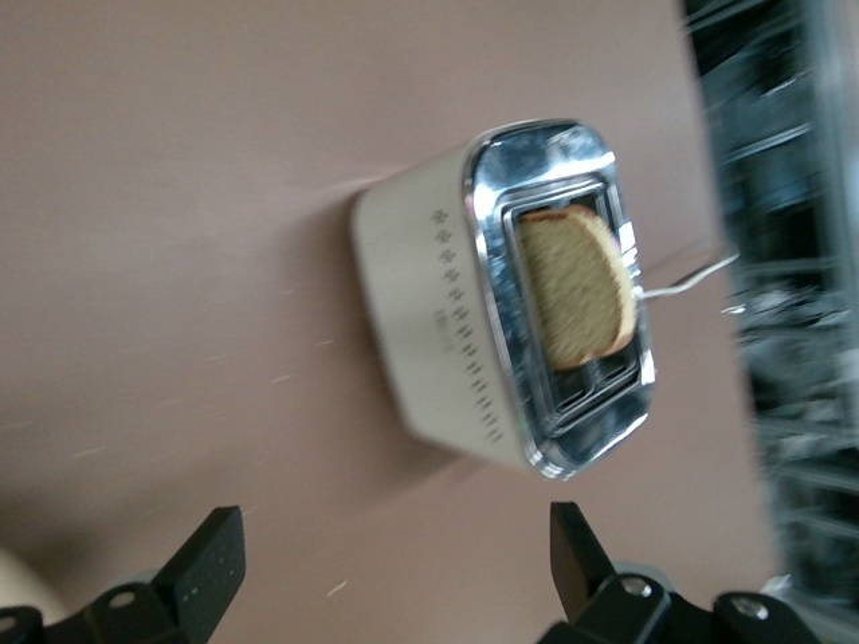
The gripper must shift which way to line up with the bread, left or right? Right.
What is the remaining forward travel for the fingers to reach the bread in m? 0.174 meters.
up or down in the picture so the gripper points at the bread Up.
